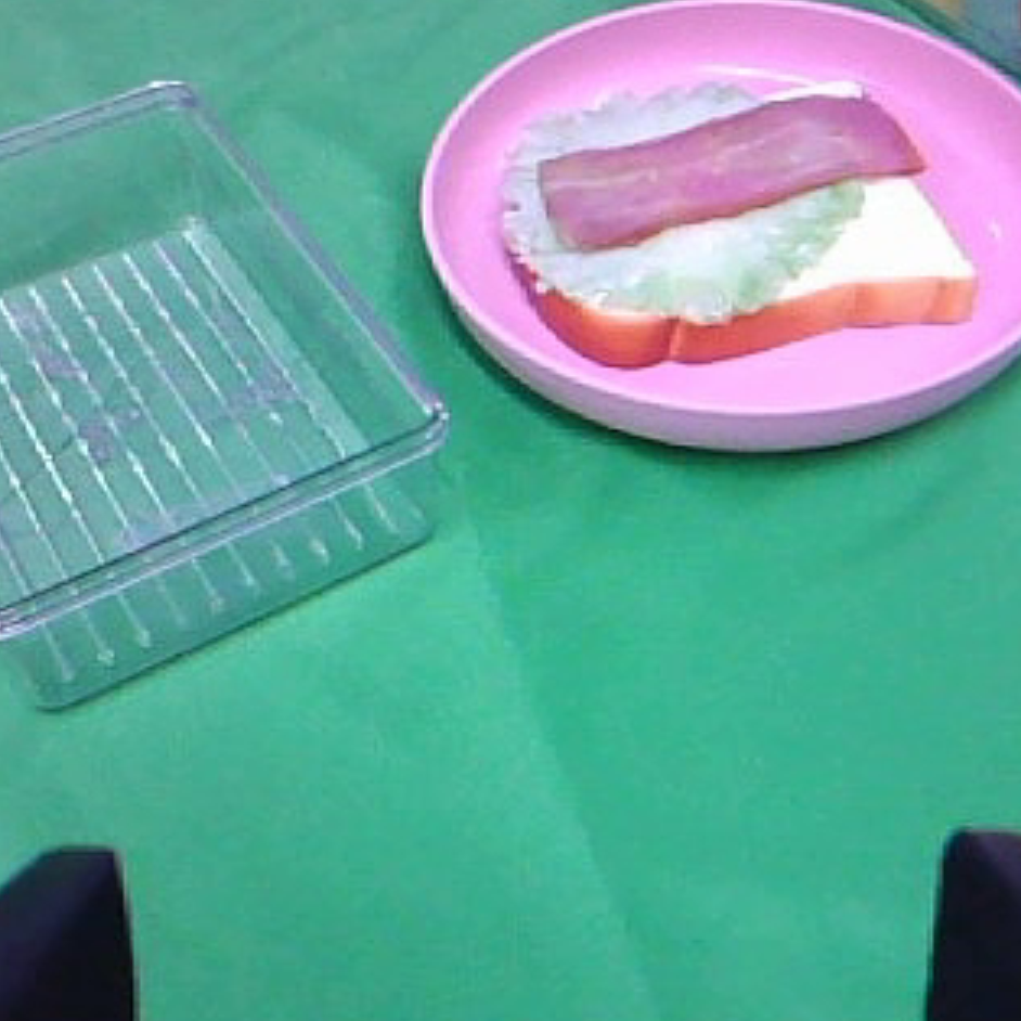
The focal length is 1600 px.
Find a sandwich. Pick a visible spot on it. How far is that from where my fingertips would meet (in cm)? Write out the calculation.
Where the fingertips would meet: at (522, 952), depth ≈ 12.1 cm
Sandwich: at (684, 225), depth ≈ 50.8 cm
Forward = object depth - fingertip depth = 50.8 - 12.1 = 38.7 cm
Right of the fingertips ≈ 5.1 cm
Down from the fingertips ≈ -12.8 cm
Total distance = √(forward² + right² + down²) = √(38.7² + 5.1² + (-12.8)²) = 41.1 cm
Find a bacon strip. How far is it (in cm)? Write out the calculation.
Position in the image: (749, 160)
Opposite edges: (546, 211), (896, 122)
Size in pixels = √((896 - 546)² + (211 - 122)²) = 361 px
Actual size ≈ 12.5 cm
Depth = focal length · actual size / size in pixels = 1600 · 12.5 / 361 = 55.4 cm
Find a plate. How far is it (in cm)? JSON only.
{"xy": [1003, 180], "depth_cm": 53.5}
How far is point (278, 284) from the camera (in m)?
0.52
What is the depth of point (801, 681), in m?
0.43
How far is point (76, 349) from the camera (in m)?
0.52
